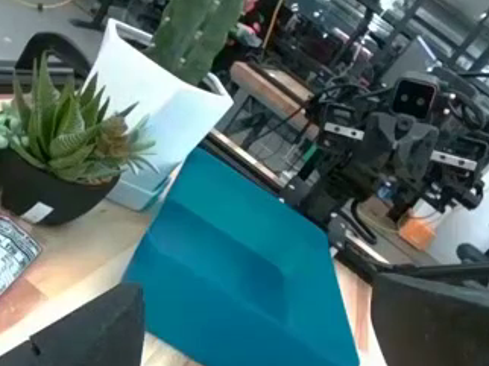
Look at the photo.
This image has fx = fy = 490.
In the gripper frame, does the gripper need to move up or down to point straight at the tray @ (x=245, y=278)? Down.
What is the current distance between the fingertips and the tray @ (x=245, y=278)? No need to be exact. 16 in.
